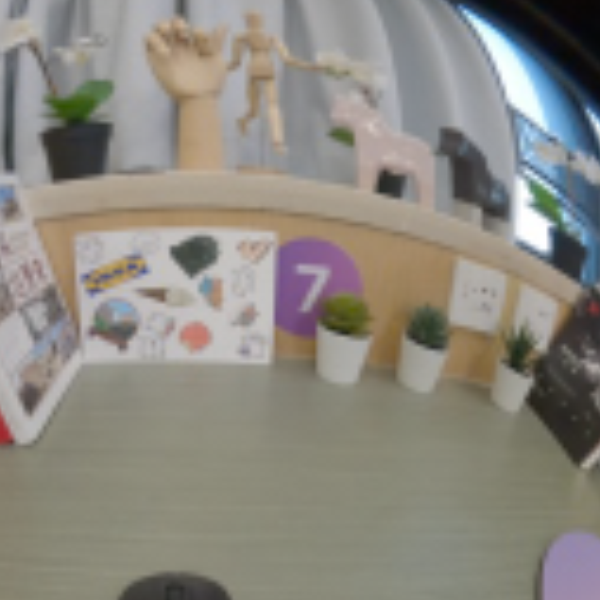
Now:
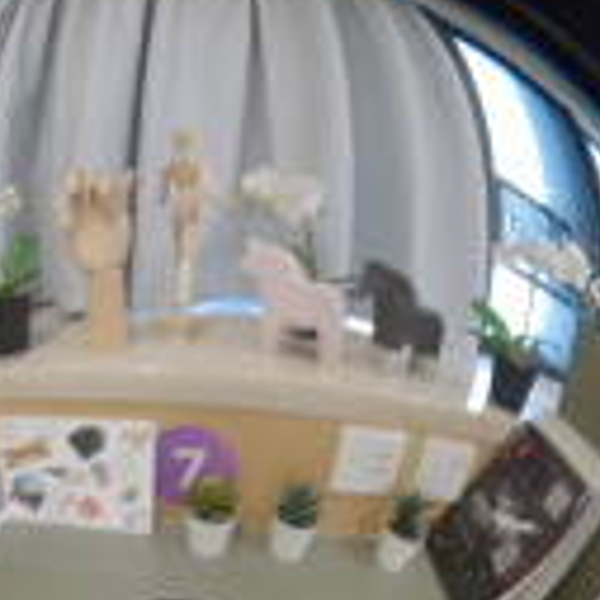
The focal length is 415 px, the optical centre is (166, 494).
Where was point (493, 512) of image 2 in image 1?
[581, 360]
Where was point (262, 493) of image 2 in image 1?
[385, 321]
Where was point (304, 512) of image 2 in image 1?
[434, 335]
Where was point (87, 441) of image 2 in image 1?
[195, 255]
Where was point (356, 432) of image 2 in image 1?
[467, 265]
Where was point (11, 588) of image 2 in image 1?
[114, 425]
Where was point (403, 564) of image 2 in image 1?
[519, 403]
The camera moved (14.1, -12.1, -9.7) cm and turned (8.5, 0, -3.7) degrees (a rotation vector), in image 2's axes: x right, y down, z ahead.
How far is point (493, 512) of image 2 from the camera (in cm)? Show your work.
Match in image 1: (581, 360)
Lens distortion: too large to triangulate
Estimated depth ≈ 40.8 cm
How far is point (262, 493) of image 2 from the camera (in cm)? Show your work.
Match in image 1: (385, 321)
Lens distortion: too large to triangulate
Estimated depth ≈ 52.1 cm
